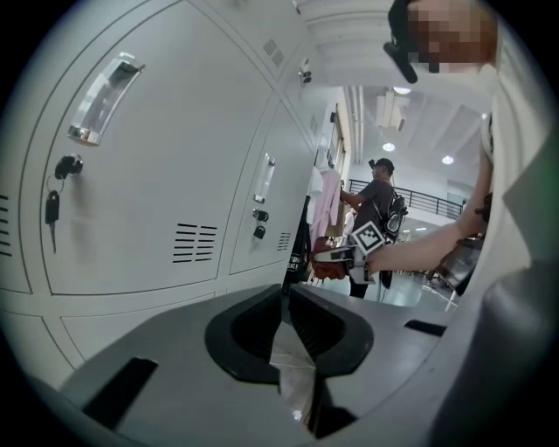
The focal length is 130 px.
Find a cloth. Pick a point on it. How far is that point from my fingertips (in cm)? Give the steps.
Where the fingertips would meet: pixel (290, 283), depth: about 11.0 cm
Cloth: pixel (327, 203), depth: about 103.3 cm
Ahead = object depth - fingertip depth = 103.3 - 11.0 = 92.3 cm
Right of the fingertips: about 36.6 cm
Down from the fingertips: about -20.5 cm
Distance = sqrt(ahead^2 + right^2 + down^2) = sqrt(92.3^2 + 36.6^2 + (-20.5)^2) = 101.4 cm
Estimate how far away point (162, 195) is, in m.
0.13
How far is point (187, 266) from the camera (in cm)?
17.2
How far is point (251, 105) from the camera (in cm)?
19.0
